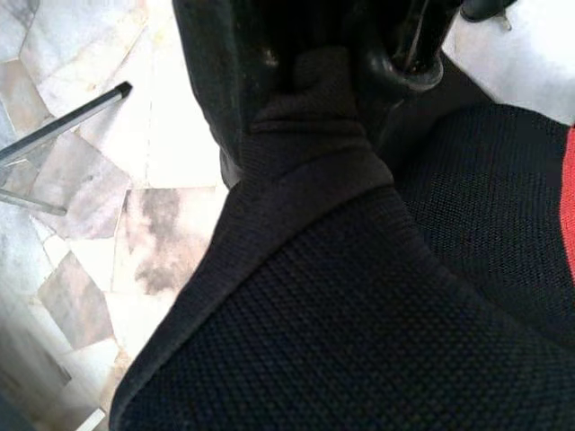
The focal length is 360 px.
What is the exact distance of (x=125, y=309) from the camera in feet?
3.408

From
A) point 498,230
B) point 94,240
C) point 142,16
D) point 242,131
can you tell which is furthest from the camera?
point 94,240

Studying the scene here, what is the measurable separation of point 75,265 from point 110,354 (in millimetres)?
301

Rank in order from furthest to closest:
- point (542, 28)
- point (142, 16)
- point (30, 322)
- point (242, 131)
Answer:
point (30, 322) > point (142, 16) > point (542, 28) > point (242, 131)

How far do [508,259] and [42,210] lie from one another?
115.3 cm

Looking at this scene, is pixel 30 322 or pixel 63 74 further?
pixel 30 322

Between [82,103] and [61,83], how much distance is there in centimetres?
7.3

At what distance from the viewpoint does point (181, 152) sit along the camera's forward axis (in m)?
0.848

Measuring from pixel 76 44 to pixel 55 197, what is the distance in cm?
40.7

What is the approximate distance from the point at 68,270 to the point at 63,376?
0.424 metres

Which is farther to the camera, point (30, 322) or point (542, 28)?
point (30, 322)

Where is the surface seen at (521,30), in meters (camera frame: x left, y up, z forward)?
(-0.386, 0.316, 0.591)

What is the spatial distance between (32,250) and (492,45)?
126.9 cm

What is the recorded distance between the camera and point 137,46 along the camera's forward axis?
0.808 meters

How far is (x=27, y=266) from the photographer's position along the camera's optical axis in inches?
43.30

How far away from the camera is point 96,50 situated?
837 mm

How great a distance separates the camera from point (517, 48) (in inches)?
23.60

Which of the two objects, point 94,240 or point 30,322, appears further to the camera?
point 30,322

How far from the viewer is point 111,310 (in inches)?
41.54

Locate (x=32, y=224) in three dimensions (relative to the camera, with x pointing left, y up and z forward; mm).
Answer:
(745, -8, 1043)

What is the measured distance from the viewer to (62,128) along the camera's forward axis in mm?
754

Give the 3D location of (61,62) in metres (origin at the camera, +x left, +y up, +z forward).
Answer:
(0.552, 0.388, 0.871)

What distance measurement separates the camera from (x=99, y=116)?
0.879 meters
